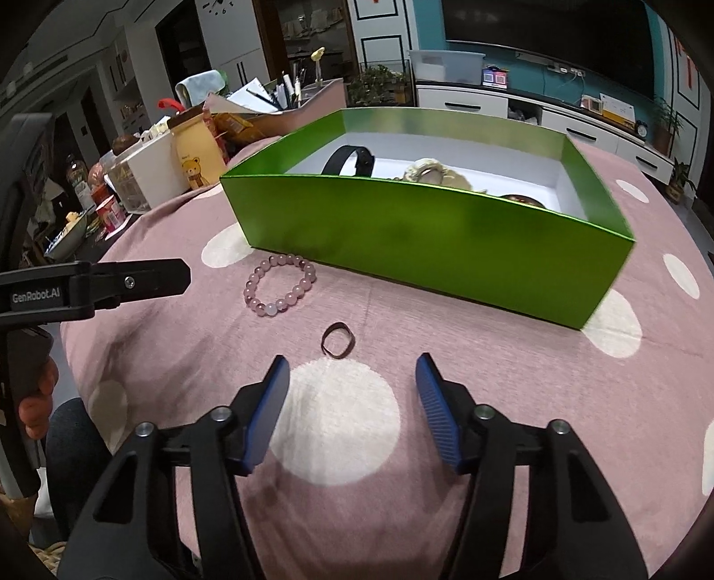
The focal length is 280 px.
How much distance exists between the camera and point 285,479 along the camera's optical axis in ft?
0.348

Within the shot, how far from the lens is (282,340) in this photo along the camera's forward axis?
16.3cm

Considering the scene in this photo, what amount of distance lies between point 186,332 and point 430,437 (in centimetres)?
17.9

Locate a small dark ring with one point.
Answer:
[338, 340]

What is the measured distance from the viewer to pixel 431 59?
1.220 metres

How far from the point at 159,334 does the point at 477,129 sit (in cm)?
36.5

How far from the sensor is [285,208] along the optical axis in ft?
0.580

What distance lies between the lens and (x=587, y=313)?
0.118 meters

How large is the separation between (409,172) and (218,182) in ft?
1.039

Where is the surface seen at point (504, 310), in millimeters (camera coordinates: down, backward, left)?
(13, -153, -94)

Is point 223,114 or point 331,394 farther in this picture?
point 223,114

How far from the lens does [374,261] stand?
0.578ft

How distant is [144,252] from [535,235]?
0.394 metres

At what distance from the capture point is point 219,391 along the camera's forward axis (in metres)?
0.143

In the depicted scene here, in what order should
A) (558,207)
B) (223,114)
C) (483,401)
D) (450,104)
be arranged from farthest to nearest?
1. (450,104)
2. (223,114)
3. (558,207)
4. (483,401)

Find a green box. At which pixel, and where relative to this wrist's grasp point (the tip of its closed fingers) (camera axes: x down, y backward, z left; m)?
(424,232), offset (-0.067, -0.012, -0.037)

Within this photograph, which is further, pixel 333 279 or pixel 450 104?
pixel 450 104

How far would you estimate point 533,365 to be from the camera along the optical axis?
12.5 centimetres

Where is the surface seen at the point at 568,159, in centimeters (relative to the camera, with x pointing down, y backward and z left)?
(-12.7, -18.3, -21.0)
